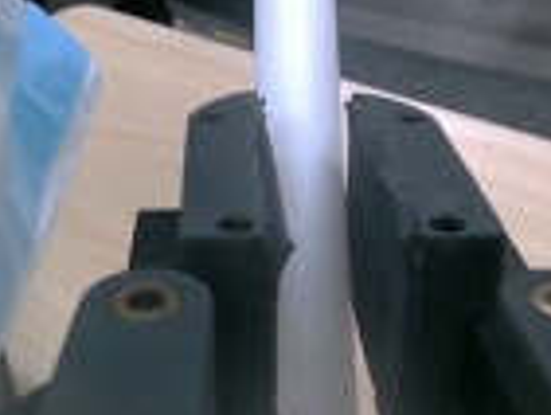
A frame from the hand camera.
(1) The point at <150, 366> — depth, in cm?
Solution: It's 6 cm away.
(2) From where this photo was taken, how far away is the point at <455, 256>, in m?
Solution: That's 0.08 m.
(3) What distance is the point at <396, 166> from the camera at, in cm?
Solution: Its depth is about 9 cm.
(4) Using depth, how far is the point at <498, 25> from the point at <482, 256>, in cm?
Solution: roughly 194 cm
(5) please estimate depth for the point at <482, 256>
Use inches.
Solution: It's roughly 3 in from the lens.
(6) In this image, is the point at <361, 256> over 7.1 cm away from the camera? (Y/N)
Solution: Y.
